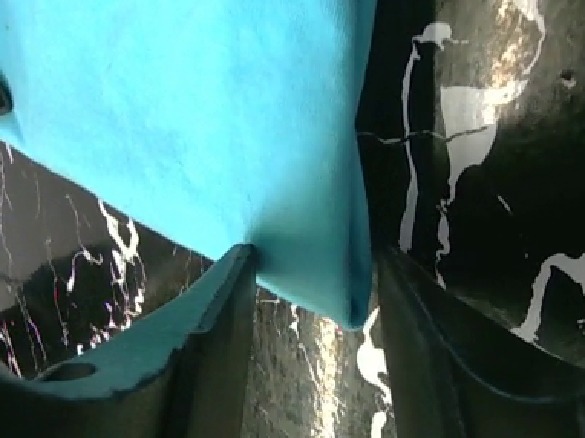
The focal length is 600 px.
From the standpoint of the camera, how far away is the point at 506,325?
0.445 feet

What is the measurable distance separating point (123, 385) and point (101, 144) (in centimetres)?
14.3

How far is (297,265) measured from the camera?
0.151 meters

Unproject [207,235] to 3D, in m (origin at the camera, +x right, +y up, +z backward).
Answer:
(-0.024, -0.004, -0.173)

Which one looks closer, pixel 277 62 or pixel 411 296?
pixel 411 296

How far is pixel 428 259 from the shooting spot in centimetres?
14.4

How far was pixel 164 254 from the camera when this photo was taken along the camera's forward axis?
22.8cm

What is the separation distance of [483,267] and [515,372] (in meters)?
0.065

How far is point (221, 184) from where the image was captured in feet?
0.523

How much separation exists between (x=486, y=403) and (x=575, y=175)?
72 millimetres

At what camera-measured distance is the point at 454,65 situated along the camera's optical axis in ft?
0.396

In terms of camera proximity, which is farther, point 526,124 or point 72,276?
point 72,276

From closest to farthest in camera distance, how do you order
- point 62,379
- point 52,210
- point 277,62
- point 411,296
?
point 62,379
point 411,296
point 277,62
point 52,210

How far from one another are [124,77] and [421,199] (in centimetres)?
9.4

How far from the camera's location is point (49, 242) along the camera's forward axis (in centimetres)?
29.8

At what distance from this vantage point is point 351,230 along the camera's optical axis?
0.462 feet

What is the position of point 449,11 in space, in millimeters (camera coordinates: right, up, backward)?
(32, 42, -117)

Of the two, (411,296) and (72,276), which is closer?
(411,296)

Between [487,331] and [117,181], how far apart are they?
143 mm

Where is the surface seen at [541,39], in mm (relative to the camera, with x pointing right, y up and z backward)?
(46, 33, -107)

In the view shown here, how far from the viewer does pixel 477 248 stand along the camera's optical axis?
0.438ft

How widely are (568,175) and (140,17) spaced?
0.379 feet

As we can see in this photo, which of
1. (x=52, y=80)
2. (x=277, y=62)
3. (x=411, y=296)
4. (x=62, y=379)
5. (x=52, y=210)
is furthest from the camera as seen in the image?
(x=52, y=210)
